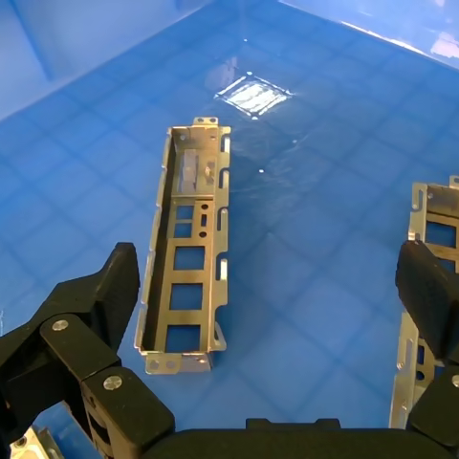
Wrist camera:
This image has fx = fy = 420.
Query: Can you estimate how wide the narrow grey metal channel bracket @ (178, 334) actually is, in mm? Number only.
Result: 36
